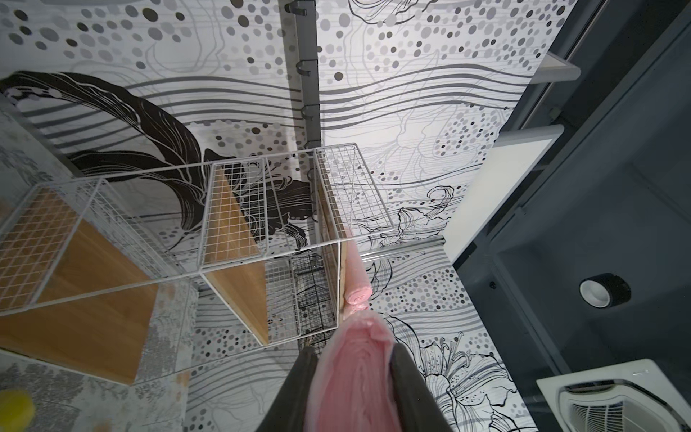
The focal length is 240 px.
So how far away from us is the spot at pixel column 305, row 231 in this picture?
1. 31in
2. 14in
1.
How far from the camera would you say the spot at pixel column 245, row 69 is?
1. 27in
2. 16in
2.
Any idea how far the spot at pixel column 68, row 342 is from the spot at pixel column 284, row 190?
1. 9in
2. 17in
2.
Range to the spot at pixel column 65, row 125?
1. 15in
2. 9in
1.
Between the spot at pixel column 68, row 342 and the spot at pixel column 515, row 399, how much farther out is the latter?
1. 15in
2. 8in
1.
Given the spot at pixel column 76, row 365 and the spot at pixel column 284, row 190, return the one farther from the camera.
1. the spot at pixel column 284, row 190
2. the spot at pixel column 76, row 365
1.
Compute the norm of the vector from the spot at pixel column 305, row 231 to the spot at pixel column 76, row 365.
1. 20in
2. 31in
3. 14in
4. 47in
1.
